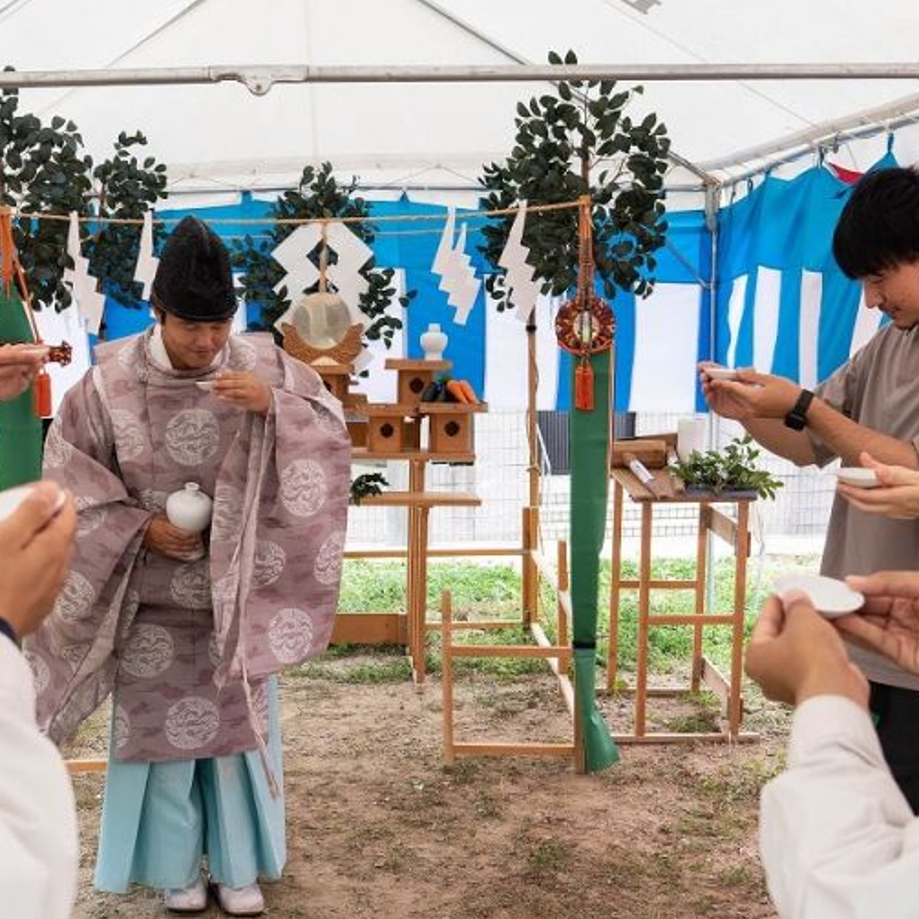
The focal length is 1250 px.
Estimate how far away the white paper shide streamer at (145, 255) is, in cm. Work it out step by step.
Edge pixels: (153, 215), (141, 295)
Physical size ≈ 30.6 cm
Size in the image = √((153 − 141)² + (295 − 215)²) = 81 px
Distance from the camera = focal length × physical size / size in the image = 1250 × 30.6 / 81 = 472.2 cm
